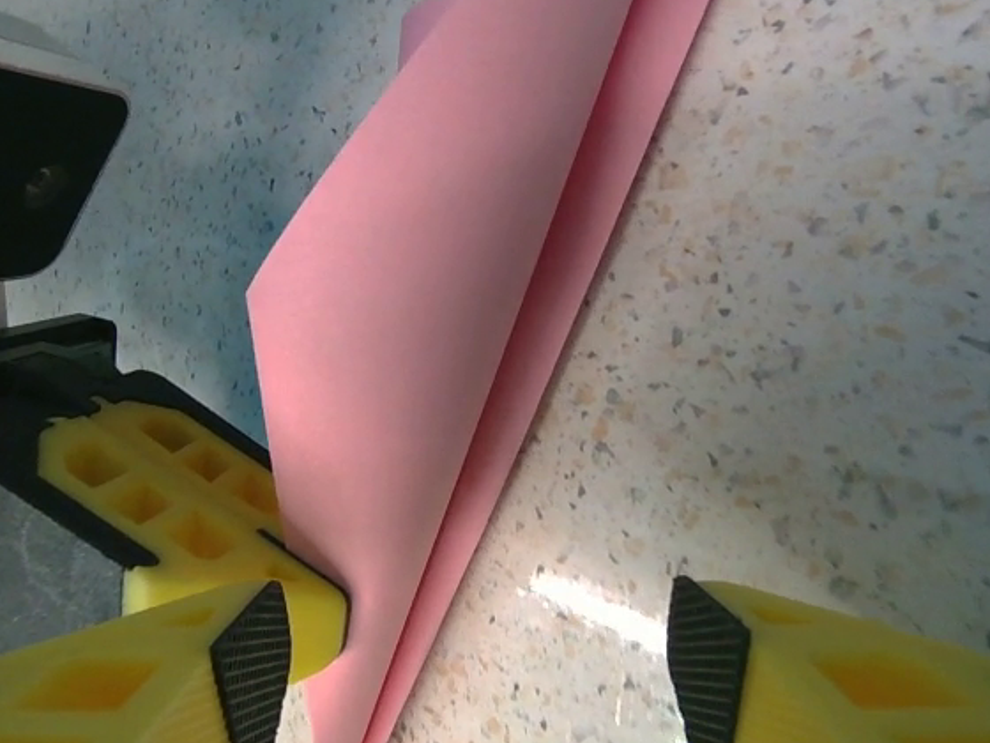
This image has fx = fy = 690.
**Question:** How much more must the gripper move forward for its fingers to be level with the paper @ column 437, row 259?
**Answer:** 3.8cm.

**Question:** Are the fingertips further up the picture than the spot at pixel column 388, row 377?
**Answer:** No.

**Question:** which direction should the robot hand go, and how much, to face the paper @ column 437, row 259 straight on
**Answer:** Left: 0.7cm; up: 3.8cm.

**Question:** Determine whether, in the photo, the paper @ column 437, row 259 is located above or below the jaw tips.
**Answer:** Above.

